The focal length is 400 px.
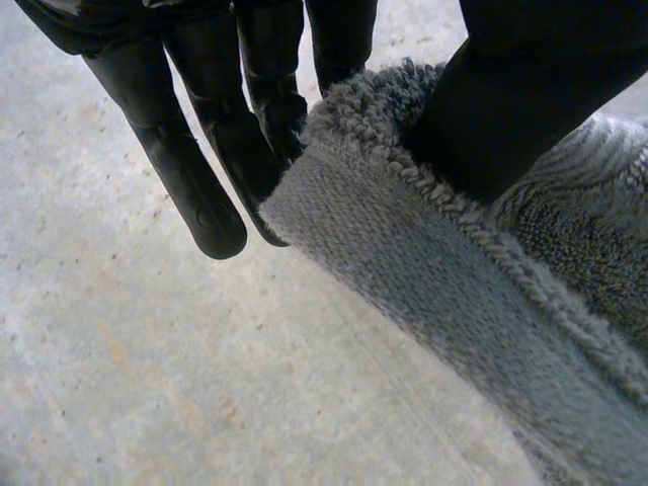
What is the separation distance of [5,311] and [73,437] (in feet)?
0.79

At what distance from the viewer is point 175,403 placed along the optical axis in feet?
2.08

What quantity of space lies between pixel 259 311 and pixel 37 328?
0.36 m

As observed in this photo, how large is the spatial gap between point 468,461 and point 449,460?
3.3 cm

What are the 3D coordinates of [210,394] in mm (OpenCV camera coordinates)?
(-187, 241, 644)

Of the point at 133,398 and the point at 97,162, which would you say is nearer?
the point at 133,398

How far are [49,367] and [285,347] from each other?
0.38m

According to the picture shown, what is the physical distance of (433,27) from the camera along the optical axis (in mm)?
933

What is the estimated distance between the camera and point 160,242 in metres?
0.71

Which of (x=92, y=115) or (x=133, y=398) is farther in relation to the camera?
(x=92, y=115)

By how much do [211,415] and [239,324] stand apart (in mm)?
150

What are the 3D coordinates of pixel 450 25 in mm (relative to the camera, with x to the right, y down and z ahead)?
(298, -526, 940)

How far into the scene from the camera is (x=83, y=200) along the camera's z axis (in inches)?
28.58

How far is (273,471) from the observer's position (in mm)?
618

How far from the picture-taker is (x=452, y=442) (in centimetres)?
65.4

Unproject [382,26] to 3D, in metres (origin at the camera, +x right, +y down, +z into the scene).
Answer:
(0.133, -0.512, 0.920)

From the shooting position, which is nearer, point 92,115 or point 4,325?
point 4,325

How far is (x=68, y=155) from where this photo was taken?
2.460 ft

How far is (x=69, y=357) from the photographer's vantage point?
64.3 centimetres

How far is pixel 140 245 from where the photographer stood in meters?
0.71

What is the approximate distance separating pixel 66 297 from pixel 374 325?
1.742 ft
